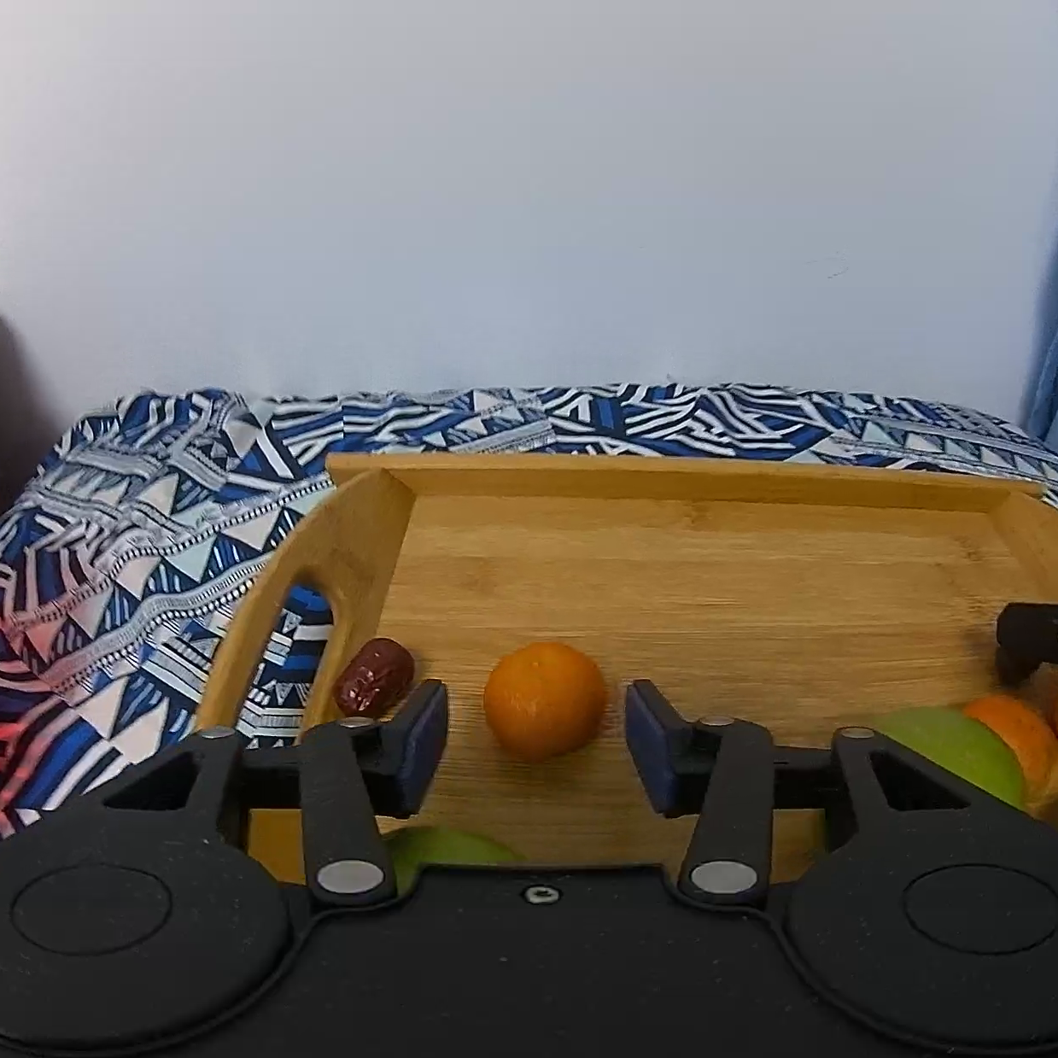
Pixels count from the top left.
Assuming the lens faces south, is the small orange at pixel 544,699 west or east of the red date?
west
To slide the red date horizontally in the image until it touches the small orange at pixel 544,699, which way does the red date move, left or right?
right
